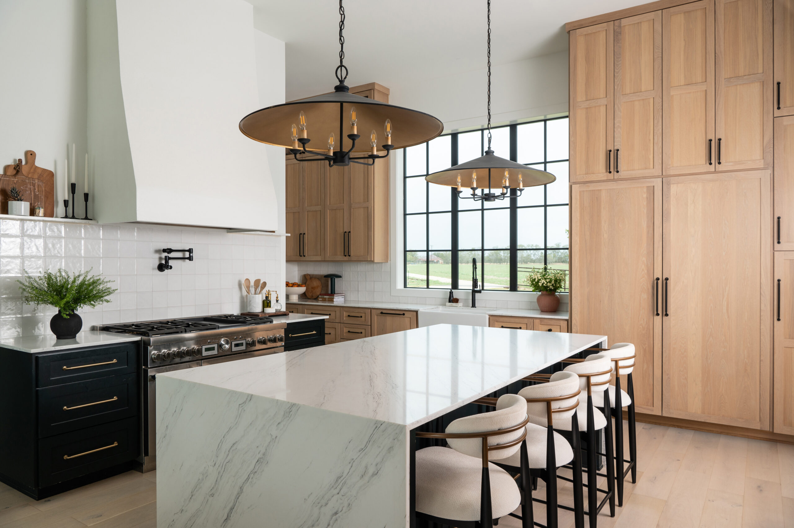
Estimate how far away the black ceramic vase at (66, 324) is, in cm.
314.8
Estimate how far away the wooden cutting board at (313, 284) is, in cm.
669.9
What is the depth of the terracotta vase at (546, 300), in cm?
502.3
